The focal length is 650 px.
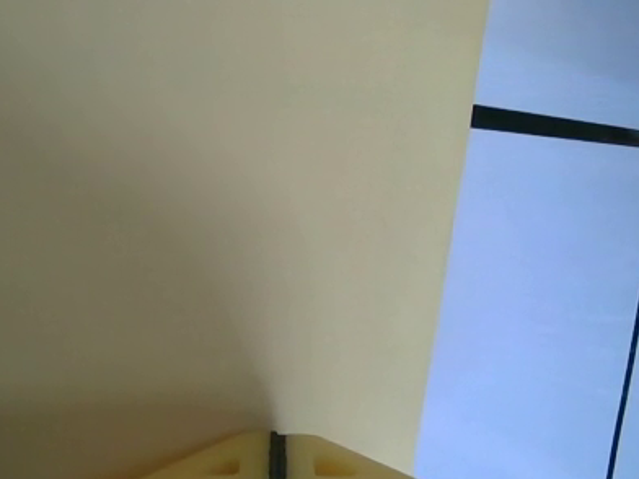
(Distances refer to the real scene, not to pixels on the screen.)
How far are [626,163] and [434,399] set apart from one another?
7.5 centimetres

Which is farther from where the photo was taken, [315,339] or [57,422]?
[315,339]

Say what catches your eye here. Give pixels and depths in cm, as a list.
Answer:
- sheet [77, 132]: 6.7 cm

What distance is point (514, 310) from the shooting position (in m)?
0.133

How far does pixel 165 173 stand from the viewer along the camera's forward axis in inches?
2.97

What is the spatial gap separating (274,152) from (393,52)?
2.6 cm

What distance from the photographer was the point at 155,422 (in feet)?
0.266

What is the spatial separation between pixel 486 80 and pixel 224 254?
0.058 metres

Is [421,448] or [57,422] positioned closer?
[57,422]

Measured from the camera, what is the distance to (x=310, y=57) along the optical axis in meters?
0.086

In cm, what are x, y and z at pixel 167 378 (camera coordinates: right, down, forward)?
(-1.9, 1.8, 8.1)

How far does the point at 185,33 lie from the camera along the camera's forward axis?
0.074 metres

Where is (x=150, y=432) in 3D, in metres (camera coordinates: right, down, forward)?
(-0.022, 0.025, 0.081)

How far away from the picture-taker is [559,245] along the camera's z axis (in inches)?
5.51

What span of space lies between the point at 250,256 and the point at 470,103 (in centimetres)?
5.0

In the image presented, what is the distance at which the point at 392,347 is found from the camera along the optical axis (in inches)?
4.30

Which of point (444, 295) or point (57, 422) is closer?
point (57, 422)

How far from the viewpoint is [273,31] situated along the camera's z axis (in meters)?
0.082
